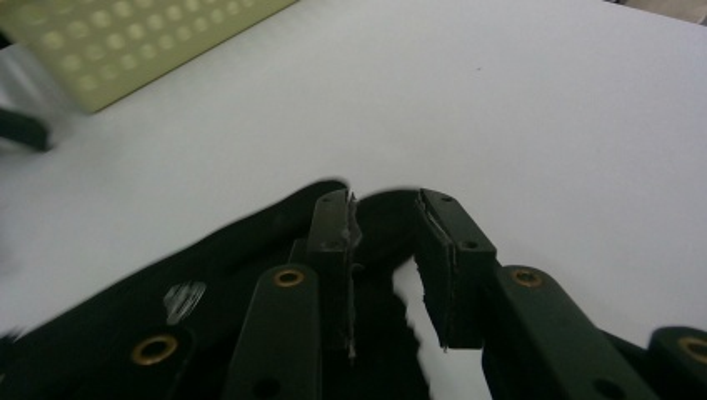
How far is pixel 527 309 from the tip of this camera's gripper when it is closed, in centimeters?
5.5

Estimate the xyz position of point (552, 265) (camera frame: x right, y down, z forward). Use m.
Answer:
(0.090, 0.030, 0.163)

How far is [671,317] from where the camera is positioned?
0.147 metres

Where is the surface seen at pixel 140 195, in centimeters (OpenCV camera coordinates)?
(-12.4, -0.2, 21.0)

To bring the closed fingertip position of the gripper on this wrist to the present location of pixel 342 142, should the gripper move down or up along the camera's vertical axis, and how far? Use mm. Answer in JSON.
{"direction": "up", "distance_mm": 41}

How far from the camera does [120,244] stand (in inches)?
7.58

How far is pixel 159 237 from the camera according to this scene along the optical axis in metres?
0.193

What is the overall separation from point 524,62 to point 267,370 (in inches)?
10.54

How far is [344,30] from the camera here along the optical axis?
0.294m

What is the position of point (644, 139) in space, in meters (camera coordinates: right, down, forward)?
(0.163, -0.034, 0.201)

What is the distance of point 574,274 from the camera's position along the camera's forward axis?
16.0 cm

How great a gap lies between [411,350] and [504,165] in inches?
4.55

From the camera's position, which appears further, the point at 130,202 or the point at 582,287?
the point at 130,202

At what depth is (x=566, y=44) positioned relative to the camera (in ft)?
0.850

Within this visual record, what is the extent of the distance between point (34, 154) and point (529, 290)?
0.303 metres

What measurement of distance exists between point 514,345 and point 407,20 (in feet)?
0.949

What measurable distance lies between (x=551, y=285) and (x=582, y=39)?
26.6cm

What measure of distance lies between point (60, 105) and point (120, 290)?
0.599 ft

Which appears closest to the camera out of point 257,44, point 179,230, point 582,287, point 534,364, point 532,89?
point 534,364

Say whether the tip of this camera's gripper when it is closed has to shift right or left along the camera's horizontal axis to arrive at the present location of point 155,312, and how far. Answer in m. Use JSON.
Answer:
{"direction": "left", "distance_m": 0.094}

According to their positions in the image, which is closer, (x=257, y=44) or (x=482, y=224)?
(x=482, y=224)

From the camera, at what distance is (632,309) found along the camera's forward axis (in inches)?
5.89

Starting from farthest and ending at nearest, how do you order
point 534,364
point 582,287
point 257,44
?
point 257,44 > point 582,287 > point 534,364

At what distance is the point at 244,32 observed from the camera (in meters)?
0.305

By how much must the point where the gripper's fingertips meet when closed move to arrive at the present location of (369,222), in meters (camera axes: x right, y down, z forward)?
(-0.001, 0.005, 0.066)

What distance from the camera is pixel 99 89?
9.92 inches

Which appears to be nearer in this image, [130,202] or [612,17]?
[130,202]
